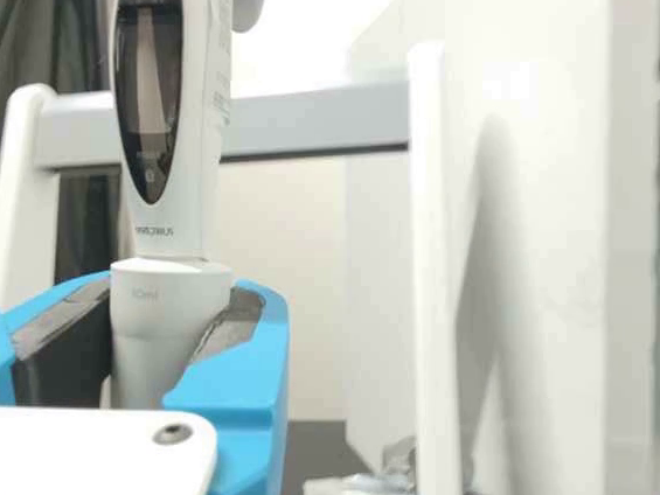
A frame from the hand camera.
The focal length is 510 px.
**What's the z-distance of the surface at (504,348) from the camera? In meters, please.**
About 0.313 m

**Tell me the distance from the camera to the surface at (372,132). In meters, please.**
About 0.302 m

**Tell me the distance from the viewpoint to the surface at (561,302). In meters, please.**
About 0.268 m

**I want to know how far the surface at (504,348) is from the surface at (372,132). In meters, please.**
About 0.155 m

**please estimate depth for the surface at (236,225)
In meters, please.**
About 1.195 m

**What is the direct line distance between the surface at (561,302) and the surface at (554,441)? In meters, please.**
About 0.077 m

